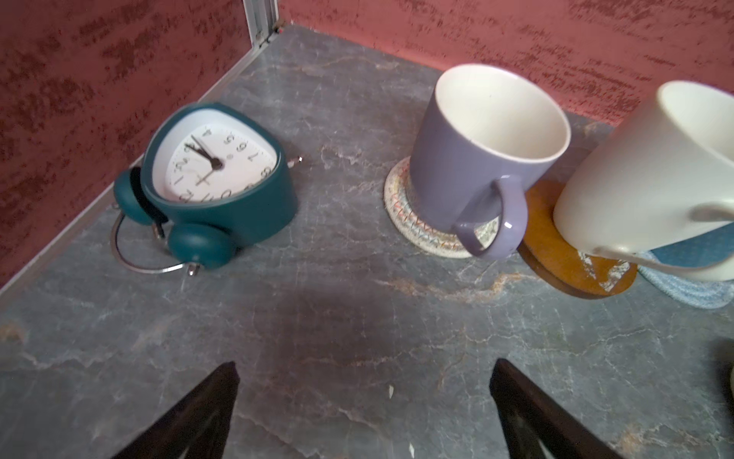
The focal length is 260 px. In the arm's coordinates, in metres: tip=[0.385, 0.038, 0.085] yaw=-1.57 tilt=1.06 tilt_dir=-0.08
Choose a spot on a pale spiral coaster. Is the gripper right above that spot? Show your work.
Pale spiral coaster: at (442, 244)
Going straight down, the gripper lands at: (347, 387)
Gap right in the image ≈ 0.073 m
Gap up in the image ≈ 0.093 m
Image right, in the arm's axes = (cos(yaw), sin(yaw)) = (cos(-1.57), sin(-1.57)) = (0.001, -1.000)
Image up, in the arm's axes = (-sin(yaw), cos(yaw)) = (1.000, 0.001)
Move = gap right × image right + gap up × image up = 0.073 × (0.001, -1.000) + 0.093 × (1.000, 0.001) = (0.093, -0.073) m
Goal = tip + move = (0.385, 0.038) + (0.093, -0.073) = (0.478, -0.035) m
Length of the move = √(0.093² + (-0.073)²) = 0.118 m
Lined up (within 0.02 m)? 0.118 ≥ 0.02, so no
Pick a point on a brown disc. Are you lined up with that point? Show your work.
Brown disc: at (587, 276)
Going straight down, the gripper lands at: (347, 387)
Gap right in the image ≈ 0.189 m
Gap up in the image ≈ 0.071 m
Image right, in the arm's axes = (cos(yaw), sin(yaw)) = (cos(-1.57), sin(-1.57)) = (0.001, -1.000)
Image up, in the arm's axes = (-sin(yaw), cos(yaw)) = (1.000, 0.001)
Move = gap right × image right + gap up × image up = 0.189 × (0.001, -1.000) + 0.071 × (1.000, 0.001) = (0.071, -0.189) m
Goal = tip + move = (0.385, 0.038) + (0.071, -0.189) = (0.456, -0.151) m
Length of the move = √(0.071² + (-0.189)²) = 0.202 m
Lined up (within 0.02 m)? 0.202 ≥ 0.02, so no
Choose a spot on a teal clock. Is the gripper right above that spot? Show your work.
Teal clock: at (210, 180)
Going straight down, the gripper lands at: (347, 387)
Gap right in the image ≈ -0.095 m
Gap up in the image ≈ 0.105 m
Image right, in the arm's axes = (cos(yaw), sin(yaw)) = (cos(-1.57), sin(-1.57)) = (0.001, -1.000)
Image up, in the arm's axes = (-sin(yaw), cos(yaw)) = (1.000, 0.001)
Move = gap right × image right + gap up × image up = -0.095 × (0.001, -1.000) + 0.105 × (1.000, 0.001) = (0.105, 0.095) m
Goal = tip + move = (0.385, 0.038) + (0.105, 0.095) = (0.490, 0.133) m
Length of the move = √(0.105² + 0.095²) = 0.142 m
Lined up (within 0.02 m)? 0.142 ≥ 0.02, so no
